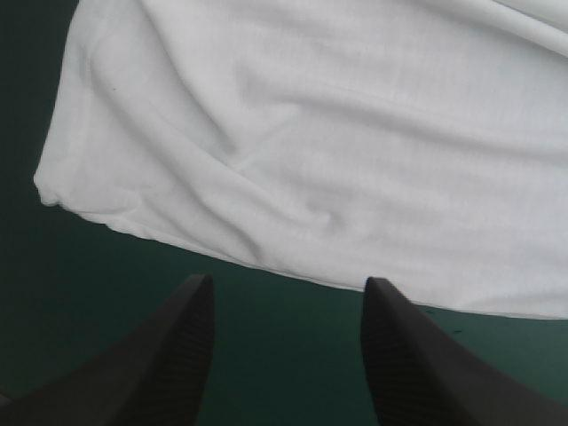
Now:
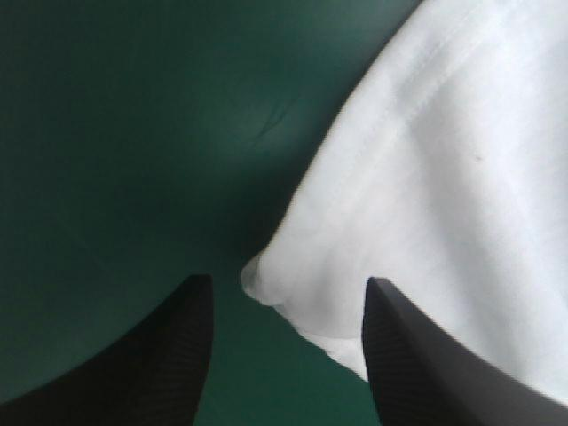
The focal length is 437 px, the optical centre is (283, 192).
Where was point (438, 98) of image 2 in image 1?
[100, 73]
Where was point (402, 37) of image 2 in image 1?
[71, 53]
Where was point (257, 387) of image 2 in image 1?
[89, 268]
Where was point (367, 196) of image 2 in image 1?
[92, 134]
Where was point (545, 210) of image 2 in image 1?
[175, 106]
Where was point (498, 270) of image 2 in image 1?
[170, 145]
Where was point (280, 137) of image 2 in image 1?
[39, 123]
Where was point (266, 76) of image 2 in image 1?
[21, 97]
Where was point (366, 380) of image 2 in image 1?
[141, 238]
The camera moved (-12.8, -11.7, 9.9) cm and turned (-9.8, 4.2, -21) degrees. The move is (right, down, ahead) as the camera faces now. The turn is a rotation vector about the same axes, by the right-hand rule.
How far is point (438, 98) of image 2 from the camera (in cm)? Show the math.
In image 1: (100, 73)
Lens distortion: small
Without the rotation = (100, 73) rotated by (9.8, -4.2, 21) degrees = (122, -88)
Shift in x = 122 − 438 = -316 px
Pixels from centre = 122 − 283 = -161 px
Depth = (focal length × move right − pixels from centre × move ahead) / shift = (437 × (-12.8) − (-161) × 9.9) / (-316) = (-5593.6 − (-1593.9)) / (-316) = -3999.7 / (-316) = 12.7 cm
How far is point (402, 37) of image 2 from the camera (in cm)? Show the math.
In image 1: (71, 53)
Lens distortion: small
Without the rotation = (71, 53) rotated by (9.8, -4.2, 21) degrees = (97, -125)
Shift in x = 97 − 402 = -305 px
Pixels from centre = 97 − 283 = -186 px
Depth = (focal length × move right − pixels from centre × move ahead) / shift = (437 × (-12.8) − (-186) × 9.9) / (-305) = (-5593.6 − (-1841.4)) / (-305) = -3752.2 / (-305) = 12.3 cm
